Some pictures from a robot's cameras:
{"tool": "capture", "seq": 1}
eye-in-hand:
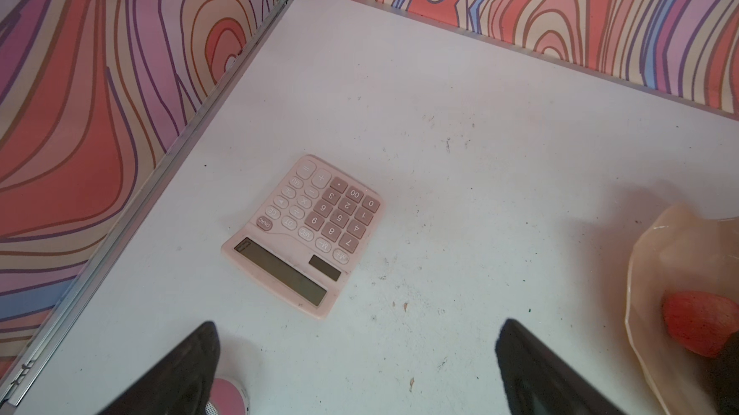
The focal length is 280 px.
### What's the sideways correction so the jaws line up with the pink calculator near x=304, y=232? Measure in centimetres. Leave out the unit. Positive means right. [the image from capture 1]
-5.2

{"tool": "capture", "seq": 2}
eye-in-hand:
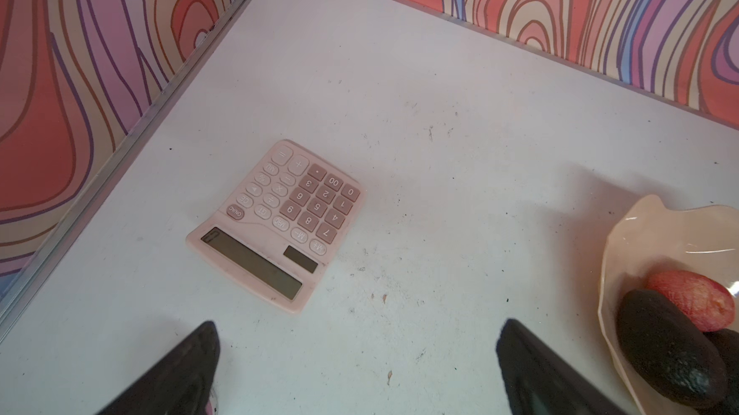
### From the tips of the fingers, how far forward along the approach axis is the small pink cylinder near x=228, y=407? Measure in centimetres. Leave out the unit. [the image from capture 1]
6.3

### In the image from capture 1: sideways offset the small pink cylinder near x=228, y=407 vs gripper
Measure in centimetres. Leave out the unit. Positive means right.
-9.9

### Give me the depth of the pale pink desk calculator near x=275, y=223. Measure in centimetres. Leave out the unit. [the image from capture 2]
27.7

